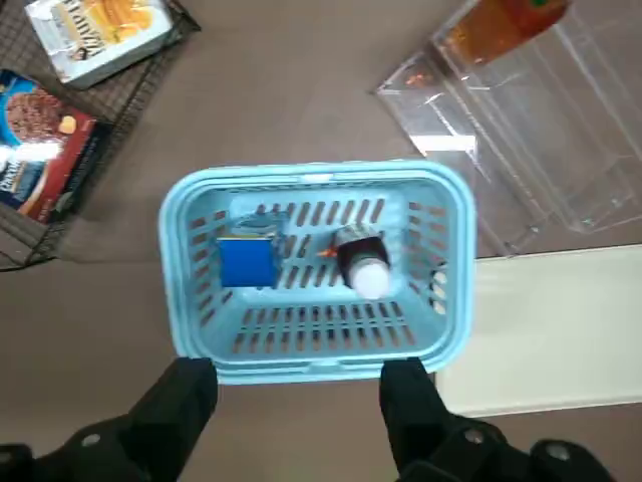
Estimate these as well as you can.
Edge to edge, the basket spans 32.3 centimetres.
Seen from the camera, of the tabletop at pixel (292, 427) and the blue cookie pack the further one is the tabletop.
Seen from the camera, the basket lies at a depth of 42.2 centimetres.
